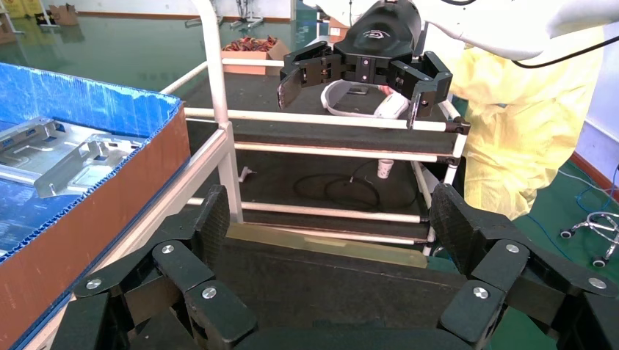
Q: The box wall at [87, 211] and pixel [13, 269]: which of them is farther from the lens?
A: the box wall at [87, 211]
Q: Pixel [342, 270] and pixel [244, 114]: which of them is farther from the lens?
A: pixel [244, 114]
Q: Pixel [81, 209] and pixel [377, 140]: which of them is farther from the lens?
A: pixel [377, 140]
Q: Pixel [578, 198] and pixel [84, 92]: which of them is farther from the lens?
A: pixel [578, 198]
Q: I need the actual distance from pixel [578, 198] to the box wall at [87, 211], not the on-screen one. A rough figure will do.
A: 242 cm
Q: Compute the norm of the vector from pixel [81, 209] to pixel [13, 269]. A rough figure will do.
A: 6 cm
Q: Pixel [342, 270] is how far from pixel [244, 114]? A rough figure will do.
A: 71 cm
